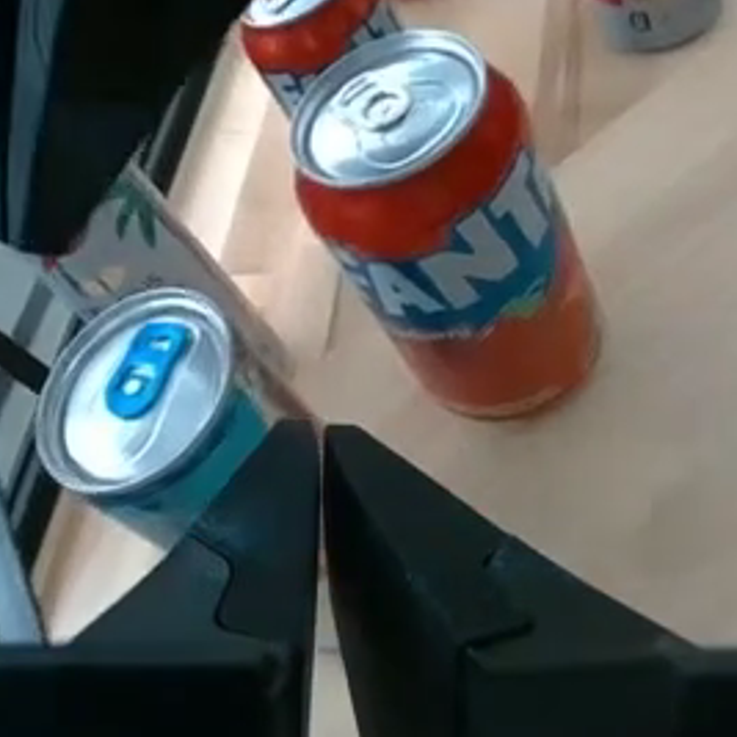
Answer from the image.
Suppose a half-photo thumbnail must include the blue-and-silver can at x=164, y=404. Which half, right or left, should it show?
left
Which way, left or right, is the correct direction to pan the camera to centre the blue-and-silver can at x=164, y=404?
left
